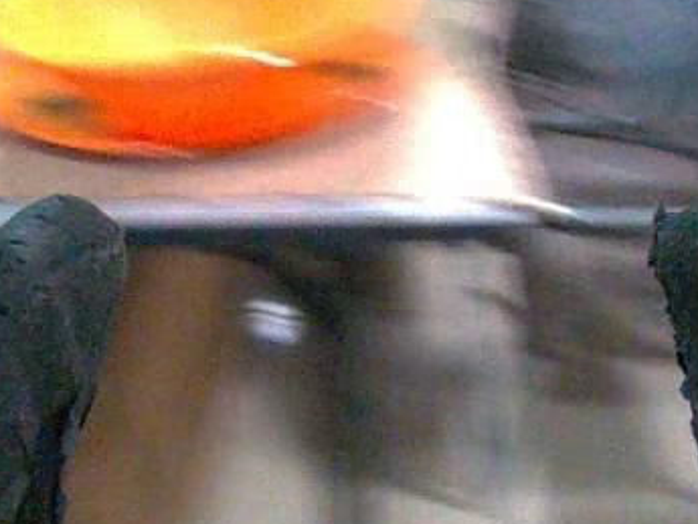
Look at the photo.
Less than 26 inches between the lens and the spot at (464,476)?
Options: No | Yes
No
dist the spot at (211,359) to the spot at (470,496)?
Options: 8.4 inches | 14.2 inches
14.2 inches
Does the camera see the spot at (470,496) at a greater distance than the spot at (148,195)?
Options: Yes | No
Yes
